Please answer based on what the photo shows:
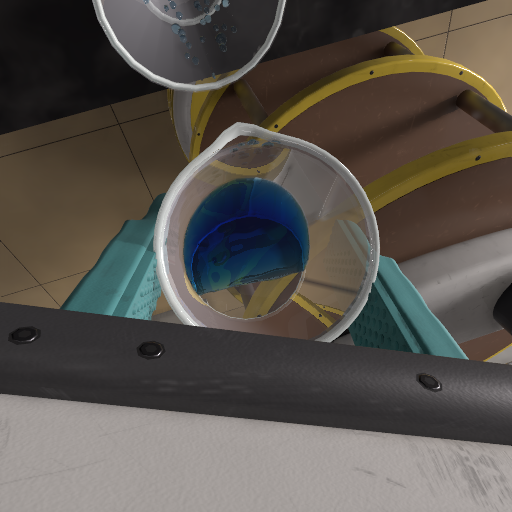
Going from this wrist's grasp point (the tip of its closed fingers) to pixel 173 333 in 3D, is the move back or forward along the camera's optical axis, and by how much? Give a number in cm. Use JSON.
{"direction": "back", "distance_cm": 11.3}

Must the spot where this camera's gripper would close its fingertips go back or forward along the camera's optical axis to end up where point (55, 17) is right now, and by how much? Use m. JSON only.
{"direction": "forward", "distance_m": 0.097}

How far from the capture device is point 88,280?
0.335 ft

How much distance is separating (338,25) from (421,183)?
6.41 inches

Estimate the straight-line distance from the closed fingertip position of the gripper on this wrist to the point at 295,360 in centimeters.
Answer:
11.8

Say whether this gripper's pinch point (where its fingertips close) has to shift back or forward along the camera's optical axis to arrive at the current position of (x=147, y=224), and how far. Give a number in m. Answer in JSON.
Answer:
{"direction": "back", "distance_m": 0.046}

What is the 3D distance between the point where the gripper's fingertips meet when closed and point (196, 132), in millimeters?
645

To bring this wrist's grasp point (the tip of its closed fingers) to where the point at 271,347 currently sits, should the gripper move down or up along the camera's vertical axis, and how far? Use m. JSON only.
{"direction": "down", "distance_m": 0.029}

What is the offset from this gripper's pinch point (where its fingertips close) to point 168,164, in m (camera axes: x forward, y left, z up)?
(1.115, 0.288, 0.289)

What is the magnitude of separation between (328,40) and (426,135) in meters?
0.358

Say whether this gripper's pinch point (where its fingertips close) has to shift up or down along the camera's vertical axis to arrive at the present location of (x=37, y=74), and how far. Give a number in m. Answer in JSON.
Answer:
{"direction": "up", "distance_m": 0.128}

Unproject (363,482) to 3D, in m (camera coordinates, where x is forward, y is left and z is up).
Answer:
(0.051, -0.014, -0.029)

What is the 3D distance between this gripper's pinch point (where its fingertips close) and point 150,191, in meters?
1.240

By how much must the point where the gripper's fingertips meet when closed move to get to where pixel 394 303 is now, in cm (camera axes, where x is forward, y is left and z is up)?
(-6.6, -4.2, -2.6)

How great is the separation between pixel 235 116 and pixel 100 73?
1.583 feet

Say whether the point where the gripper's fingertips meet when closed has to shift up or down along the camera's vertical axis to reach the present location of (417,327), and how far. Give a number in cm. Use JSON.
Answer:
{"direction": "down", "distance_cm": 3.1}

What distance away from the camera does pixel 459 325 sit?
20.27 inches

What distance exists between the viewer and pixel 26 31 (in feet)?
0.930

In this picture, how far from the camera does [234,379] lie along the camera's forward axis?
0.065 metres

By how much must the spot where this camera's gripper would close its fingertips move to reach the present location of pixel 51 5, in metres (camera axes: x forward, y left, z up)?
(0.092, 0.143, 0.164)
